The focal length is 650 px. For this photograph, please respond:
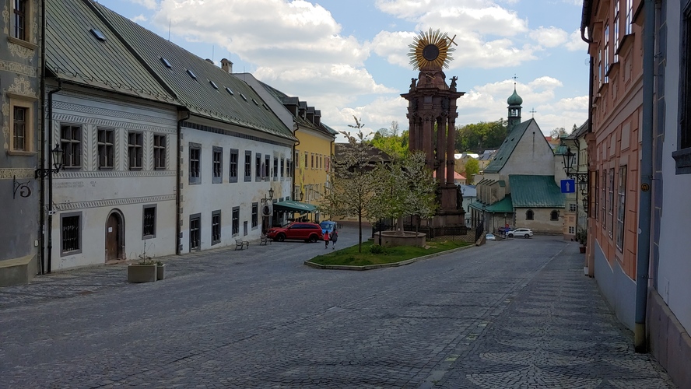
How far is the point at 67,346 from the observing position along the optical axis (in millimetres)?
10469

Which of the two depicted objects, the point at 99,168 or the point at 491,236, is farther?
the point at 491,236

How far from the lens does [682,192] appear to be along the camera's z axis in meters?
7.39

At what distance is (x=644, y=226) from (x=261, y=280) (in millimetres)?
14117

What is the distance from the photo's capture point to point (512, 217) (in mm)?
77812

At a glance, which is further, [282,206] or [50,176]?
[282,206]

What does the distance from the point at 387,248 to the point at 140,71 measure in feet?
47.1

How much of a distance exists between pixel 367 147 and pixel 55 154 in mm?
16031

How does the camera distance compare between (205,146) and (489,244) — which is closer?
(205,146)

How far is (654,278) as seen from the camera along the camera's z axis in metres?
9.02

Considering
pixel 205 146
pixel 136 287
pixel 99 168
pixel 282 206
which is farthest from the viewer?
pixel 282 206

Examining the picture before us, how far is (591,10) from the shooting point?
20.6m

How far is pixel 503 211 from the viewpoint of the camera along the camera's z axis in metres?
78.3

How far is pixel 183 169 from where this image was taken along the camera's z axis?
31219 mm

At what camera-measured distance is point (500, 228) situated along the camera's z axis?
77438 millimetres

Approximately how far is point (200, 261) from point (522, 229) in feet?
170

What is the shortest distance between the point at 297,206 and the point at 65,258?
2672 centimetres

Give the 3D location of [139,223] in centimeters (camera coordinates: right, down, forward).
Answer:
(-875, 124, 2755)

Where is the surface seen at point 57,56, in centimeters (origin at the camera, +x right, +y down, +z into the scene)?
(-1003, -481, 2255)

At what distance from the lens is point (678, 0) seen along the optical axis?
25.0ft

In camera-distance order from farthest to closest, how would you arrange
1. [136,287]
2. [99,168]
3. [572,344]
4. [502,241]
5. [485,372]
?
[502,241] → [99,168] → [136,287] → [572,344] → [485,372]

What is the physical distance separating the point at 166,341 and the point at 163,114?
20072 mm

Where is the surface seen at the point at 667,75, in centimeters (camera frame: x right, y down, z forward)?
(415, -154, 836)
